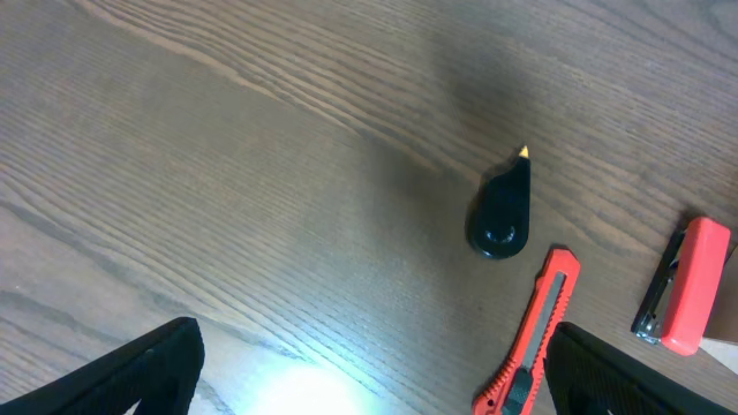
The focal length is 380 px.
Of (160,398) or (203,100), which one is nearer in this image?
(160,398)

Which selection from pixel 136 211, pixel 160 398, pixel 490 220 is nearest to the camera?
pixel 160 398

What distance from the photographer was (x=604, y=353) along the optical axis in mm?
75

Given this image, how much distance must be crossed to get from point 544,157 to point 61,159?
16.75 inches

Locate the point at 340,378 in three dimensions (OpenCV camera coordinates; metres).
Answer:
(-0.024, 0.131, 0.288)

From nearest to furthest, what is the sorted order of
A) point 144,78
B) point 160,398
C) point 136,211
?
point 160,398 → point 136,211 → point 144,78

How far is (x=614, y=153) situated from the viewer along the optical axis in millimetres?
317

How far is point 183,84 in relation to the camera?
13.49 inches

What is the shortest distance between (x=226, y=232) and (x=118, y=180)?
11.1cm

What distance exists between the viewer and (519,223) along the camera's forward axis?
0.290 m

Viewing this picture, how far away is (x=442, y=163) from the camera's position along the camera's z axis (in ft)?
1.049

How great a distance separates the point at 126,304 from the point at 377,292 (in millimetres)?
207

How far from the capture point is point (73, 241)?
317mm

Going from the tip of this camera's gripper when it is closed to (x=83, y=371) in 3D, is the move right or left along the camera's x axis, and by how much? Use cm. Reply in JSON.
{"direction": "left", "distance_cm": 5.0}

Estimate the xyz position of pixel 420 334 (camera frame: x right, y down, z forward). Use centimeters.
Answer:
(3.8, 9.9, 29.3)

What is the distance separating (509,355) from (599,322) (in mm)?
76

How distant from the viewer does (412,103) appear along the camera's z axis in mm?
332

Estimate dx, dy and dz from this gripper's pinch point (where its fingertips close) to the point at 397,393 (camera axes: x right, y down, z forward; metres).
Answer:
(0.021, 0.108, 0.190)

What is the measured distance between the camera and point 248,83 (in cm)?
34.1

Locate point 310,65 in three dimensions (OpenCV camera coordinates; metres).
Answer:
(-0.056, -0.132, 0.342)

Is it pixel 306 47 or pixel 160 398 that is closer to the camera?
pixel 160 398

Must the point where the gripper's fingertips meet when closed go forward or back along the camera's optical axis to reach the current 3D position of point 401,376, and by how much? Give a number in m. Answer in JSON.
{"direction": "forward", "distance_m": 0.192}

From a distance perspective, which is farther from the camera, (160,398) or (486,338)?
(486,338)

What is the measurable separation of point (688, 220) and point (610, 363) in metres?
0.316

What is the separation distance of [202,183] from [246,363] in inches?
6.06

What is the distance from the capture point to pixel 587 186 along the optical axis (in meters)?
0.312

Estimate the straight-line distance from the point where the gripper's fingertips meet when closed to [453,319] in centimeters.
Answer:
21.6
